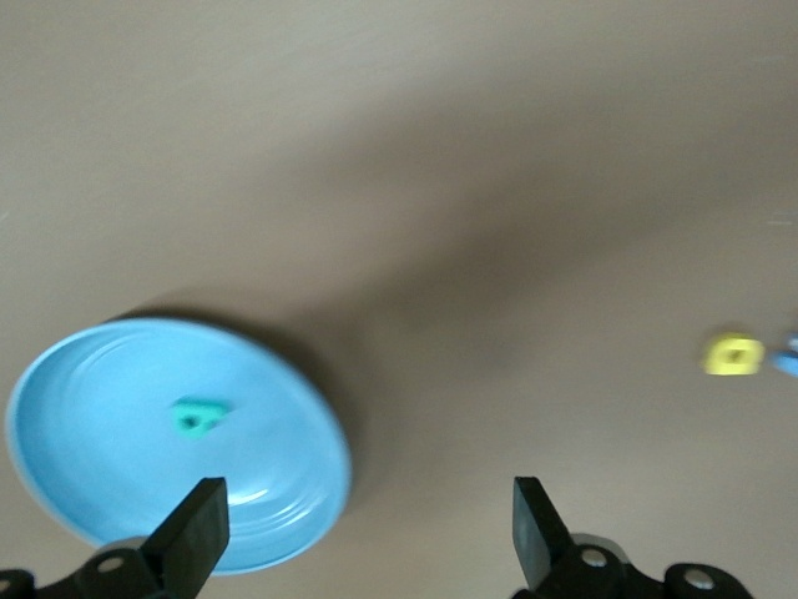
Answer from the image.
The fingertips would draw level with the blue plate at pixel column 137, row 408 after a forward move of 0.132 meters.
Relative to the gripper, the blue plate at pixel column 137, row 408 is on the left.
